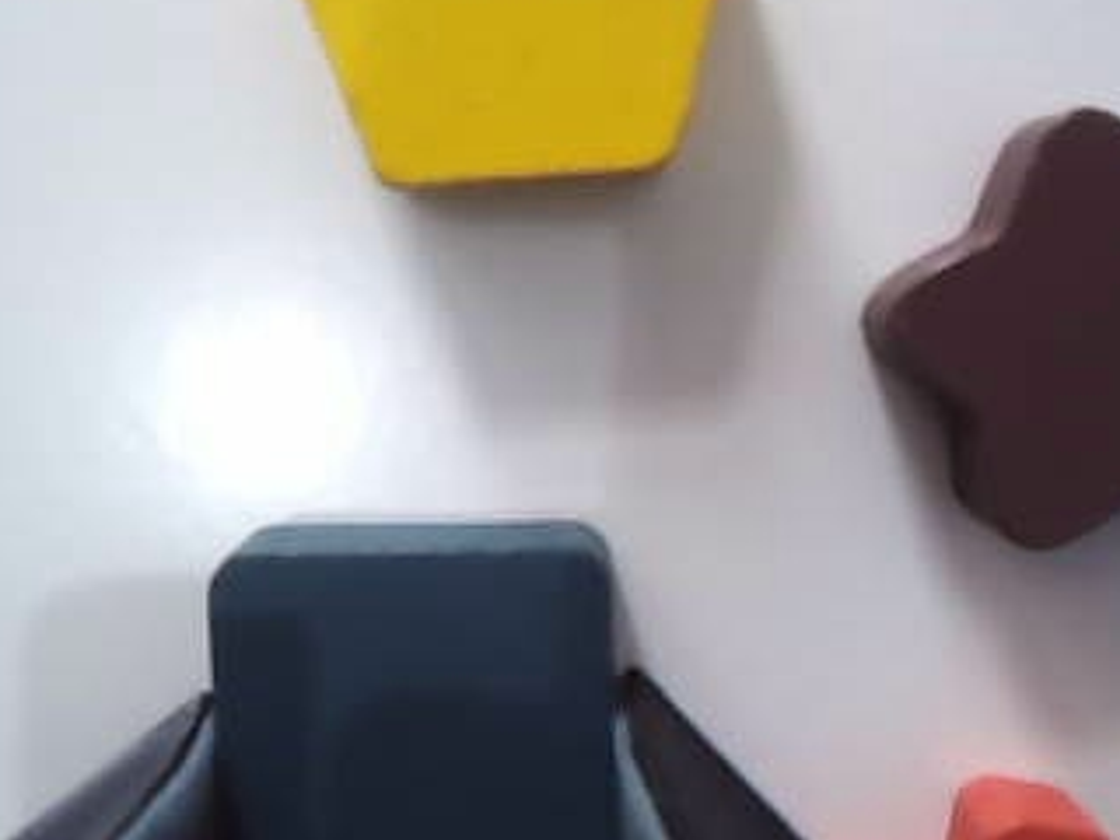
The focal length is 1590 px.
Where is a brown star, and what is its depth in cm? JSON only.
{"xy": [1097, 337], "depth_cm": 12.1}
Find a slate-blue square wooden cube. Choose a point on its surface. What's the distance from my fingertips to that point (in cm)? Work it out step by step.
Where the fingertips would meet: pixel (418, 729), depth ≈ 13.7 cm
Slate-blue square wooden cube: pixel (411, 670), depth ≈ 12.6 cm
Ahead = object depth − fingertip depth = 12.6 − 13.7 = -1.1 cm
Right of the fingertips ≈ 0.0 cm
Down from the fingertips ≈ -0.7 cm
Total distance = √(ahead² + right² + down²) = √((-1.1)² + 0.0² + (-0.7)²) = 1.3 cm
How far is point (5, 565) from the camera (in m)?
0.145
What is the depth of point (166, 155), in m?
0.138
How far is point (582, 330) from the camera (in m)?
0.137
